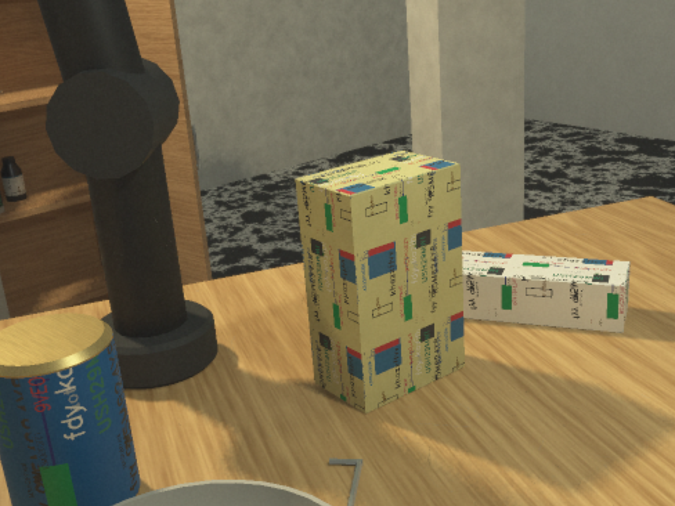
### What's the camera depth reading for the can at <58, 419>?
46.6 cm

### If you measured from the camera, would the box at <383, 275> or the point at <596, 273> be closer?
the box at <383, 275>

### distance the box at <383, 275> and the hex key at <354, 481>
13.6 cm

